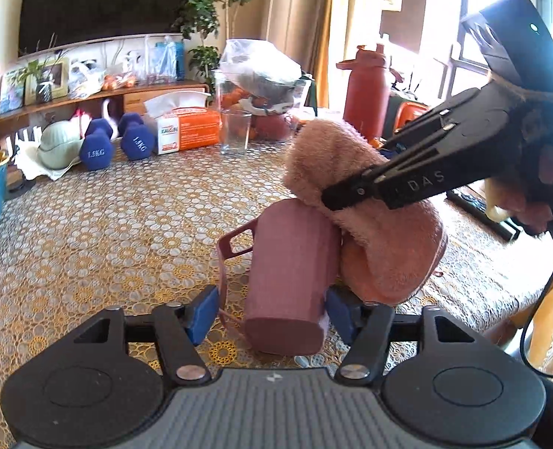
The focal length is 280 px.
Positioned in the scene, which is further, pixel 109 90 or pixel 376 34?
pixel 376 34

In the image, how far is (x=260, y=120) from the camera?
0.572 meters

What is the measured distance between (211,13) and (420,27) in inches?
71.00

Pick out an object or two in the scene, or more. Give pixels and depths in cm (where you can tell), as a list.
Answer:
- orange tissue box [187,126]: 47.8 cm
- fluffy pink slipper [369,217]: 18.5 cm
- pink cup [289,273]: 17.0 cm
- patterned bench [90,236]: 26.4 cm
- glass [235,132]

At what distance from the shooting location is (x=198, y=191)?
1.234 feet

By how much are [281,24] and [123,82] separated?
106.2cm

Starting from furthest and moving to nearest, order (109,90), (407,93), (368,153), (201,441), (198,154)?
1. (109,90)
2. (407,93)
3. (198,154)
4. (368,153)
5. (201,441)

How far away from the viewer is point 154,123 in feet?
1.468

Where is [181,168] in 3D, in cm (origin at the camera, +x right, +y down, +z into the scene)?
(-15.7, -9.4, 43.9)

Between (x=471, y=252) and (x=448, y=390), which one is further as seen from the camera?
(x=471, y=252)

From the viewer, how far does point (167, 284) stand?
23.0 cm

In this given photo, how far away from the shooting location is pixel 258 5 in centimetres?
148.5

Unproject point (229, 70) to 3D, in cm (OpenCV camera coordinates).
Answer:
(-9.5, -31.0, 49.6)

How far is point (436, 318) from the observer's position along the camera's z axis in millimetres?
79

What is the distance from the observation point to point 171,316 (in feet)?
0.306

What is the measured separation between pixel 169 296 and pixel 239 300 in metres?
0.061

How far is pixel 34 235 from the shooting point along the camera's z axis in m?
0.247
